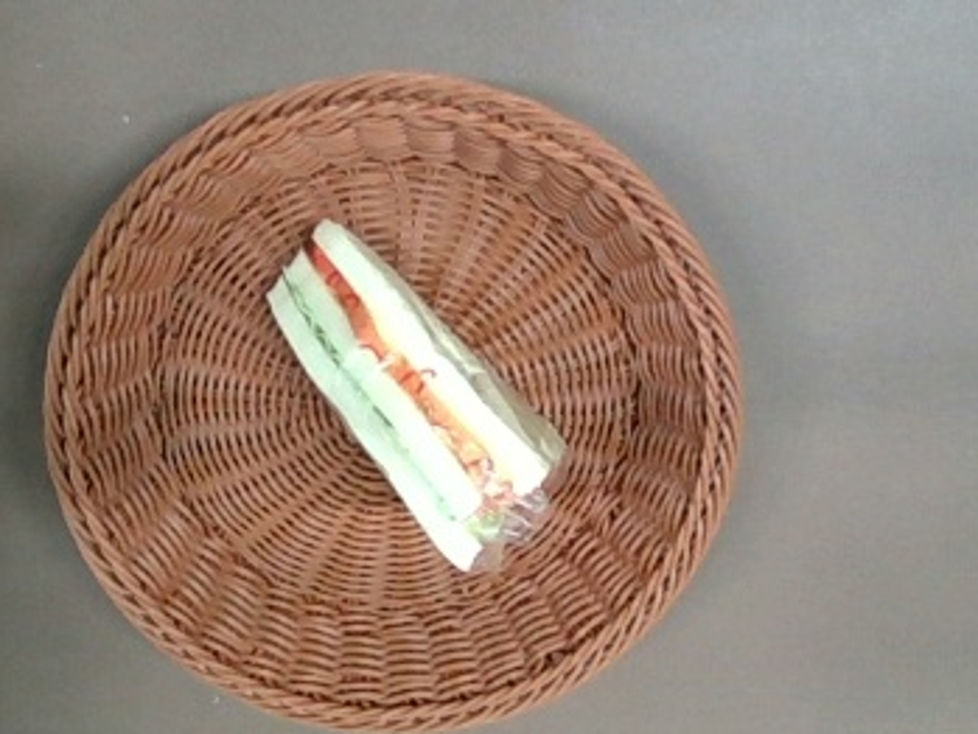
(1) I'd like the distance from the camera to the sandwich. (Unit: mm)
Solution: 408
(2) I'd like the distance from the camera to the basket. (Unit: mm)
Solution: 504
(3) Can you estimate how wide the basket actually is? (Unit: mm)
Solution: 289
